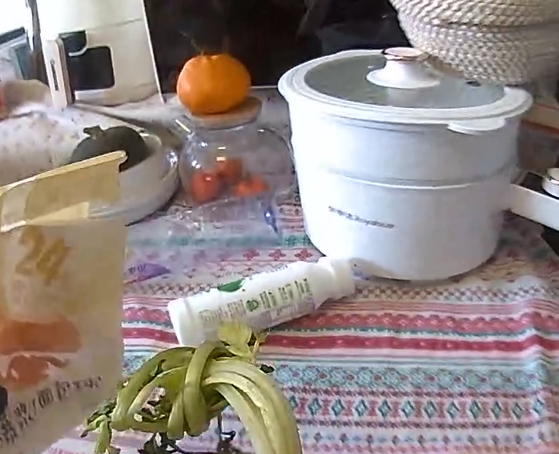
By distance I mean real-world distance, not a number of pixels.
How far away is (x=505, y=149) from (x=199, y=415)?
1.177ft

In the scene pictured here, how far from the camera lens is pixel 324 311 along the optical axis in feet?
1.45

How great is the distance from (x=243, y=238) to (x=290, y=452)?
44.4 centimetres

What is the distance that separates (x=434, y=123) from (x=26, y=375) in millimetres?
311

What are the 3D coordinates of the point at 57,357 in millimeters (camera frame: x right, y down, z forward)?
(-99, 53, 198)

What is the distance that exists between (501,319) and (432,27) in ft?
0.90

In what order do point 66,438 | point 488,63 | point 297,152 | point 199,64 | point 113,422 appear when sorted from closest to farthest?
1. point 113,422
2. point 66,438
3. point 488,63
4. point 297,152
5. point 199,64

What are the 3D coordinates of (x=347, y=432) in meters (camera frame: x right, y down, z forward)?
(0.050, 0.147, 0.331)

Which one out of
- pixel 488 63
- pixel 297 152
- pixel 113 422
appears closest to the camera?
pixel 113 422

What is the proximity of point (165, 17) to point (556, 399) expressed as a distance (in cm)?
60.2

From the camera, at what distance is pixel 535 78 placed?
40.8cm

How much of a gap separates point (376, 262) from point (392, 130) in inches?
5.31

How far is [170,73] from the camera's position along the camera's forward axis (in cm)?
63.3

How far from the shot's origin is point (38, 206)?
0.17 meters

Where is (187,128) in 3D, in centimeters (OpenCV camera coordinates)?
(-11.7, -13.2, 63.1)

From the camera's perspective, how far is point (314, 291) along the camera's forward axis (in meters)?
0.42

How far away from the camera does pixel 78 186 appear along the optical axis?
17.6 cm

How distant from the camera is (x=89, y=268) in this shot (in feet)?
0.63

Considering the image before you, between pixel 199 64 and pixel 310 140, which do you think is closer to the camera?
pixel 310 140

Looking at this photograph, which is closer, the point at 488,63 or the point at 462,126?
the point at 462,126

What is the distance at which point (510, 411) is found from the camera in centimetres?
32.7

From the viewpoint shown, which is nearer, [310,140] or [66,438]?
[66,438]

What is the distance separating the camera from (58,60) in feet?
2.20
